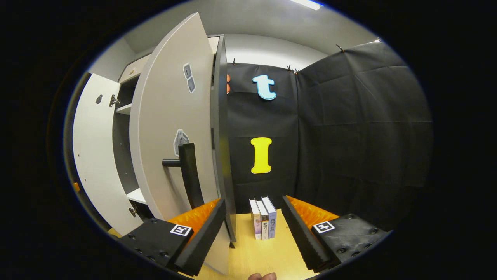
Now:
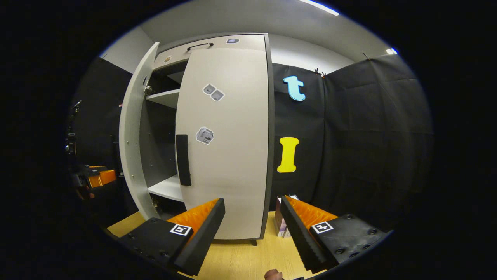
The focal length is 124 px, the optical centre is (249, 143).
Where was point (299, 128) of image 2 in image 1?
[271, 127]
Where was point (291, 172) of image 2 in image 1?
[267, 173]
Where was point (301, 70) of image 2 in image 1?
[273, 69]
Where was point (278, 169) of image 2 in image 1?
[253, 171]
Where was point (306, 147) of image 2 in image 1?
[280, 146]
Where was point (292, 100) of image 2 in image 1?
[262, 99]
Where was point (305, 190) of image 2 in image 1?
[285, 190]
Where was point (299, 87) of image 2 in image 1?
[270, 85]
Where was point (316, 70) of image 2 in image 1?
[288, 67]
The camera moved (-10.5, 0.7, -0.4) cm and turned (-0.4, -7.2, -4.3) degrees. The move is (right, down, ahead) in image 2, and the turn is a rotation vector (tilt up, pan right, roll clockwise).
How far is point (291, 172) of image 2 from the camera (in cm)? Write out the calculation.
Same point in image 1: (267, 173)
Lens distortion: too large to triangulate
Estimated depth ≈ 98.0 cm
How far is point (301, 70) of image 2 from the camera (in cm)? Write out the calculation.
Same point in image 1: (273, 69)
Lens distortion: too large to triangulate
Estimated depth ≈ 94.7 cm
